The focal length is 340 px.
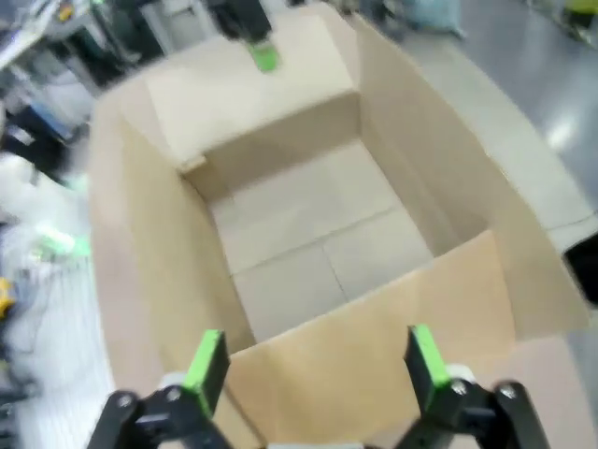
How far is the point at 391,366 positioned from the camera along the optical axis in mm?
262

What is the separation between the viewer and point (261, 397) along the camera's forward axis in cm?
26.6

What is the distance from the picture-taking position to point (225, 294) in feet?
1.290

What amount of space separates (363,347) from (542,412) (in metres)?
0.246

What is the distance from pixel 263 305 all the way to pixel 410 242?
196mm

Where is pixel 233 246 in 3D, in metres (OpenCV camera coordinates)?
(-0.083, 0.016, 0.463)

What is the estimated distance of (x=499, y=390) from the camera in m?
0.082

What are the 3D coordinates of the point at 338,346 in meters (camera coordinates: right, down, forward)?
(0.036, 0.089, 0.262)

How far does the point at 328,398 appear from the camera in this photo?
0.266 m

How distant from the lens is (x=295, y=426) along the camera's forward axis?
0.268 meters

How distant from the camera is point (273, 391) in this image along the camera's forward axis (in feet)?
0.873

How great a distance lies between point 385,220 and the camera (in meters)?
0.416

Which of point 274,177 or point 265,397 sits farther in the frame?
point 274,177

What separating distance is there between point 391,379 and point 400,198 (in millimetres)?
236

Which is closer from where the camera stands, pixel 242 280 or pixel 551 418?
pixel 551 418

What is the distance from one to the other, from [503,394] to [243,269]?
0.387 metres

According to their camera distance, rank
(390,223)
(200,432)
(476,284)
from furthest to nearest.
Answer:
(390,223) → (476,284) → (200,432)

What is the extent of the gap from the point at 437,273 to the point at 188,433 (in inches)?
8.93

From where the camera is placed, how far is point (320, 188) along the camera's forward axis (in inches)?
18.02

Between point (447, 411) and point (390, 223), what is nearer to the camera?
point (447, 411)

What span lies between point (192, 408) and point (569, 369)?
40.5 cm

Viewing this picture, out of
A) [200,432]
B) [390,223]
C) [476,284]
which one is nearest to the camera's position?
[200,432]

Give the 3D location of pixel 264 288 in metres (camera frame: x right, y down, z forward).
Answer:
(-0.036, 0.068, 0.427)
